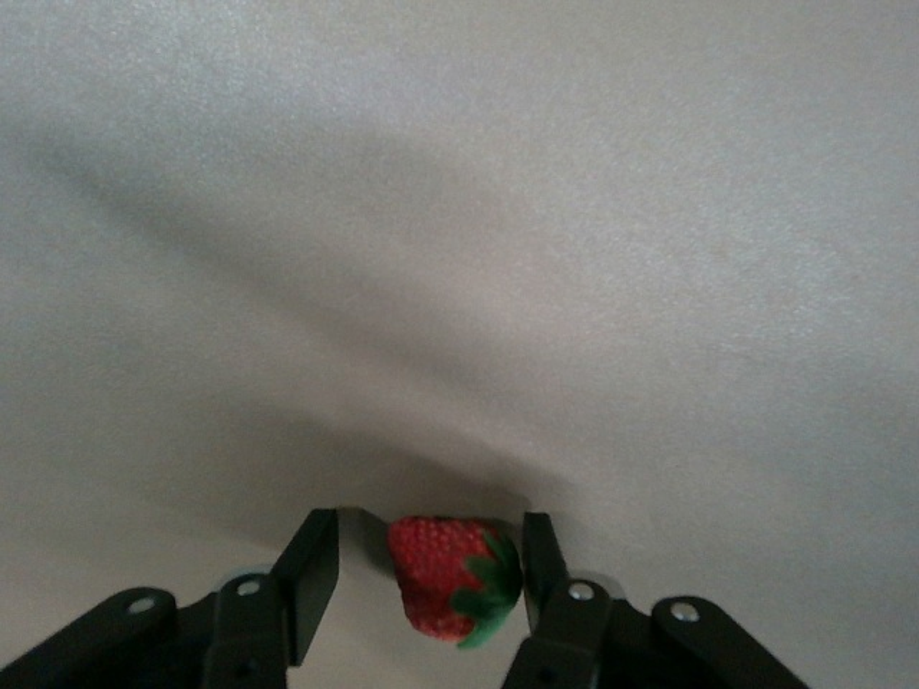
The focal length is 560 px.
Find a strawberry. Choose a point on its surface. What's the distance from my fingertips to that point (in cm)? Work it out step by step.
Where the fingertips would meet: pixel (429, 561), depth ≈ 16.4 cm
Strawberry: pixel (457, 567), depth ≈ 13.7 cm
Ahead = object depth - fingertip depth = 13.7 - 16.4 = -2.7 cm
Right of the fingertips ≈ 0.9 cm
Down from the fingertips ≈ -0.9 cm
Straight-line distance = sqrt(ahead^2 + right^2 + down^2) = sqrt((-2.7)^2 + 0.9^2 + (-0.9)^2) = 3.0 cm
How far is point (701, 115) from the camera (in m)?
0.13
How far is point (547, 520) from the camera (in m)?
0.15
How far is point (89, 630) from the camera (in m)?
0.10
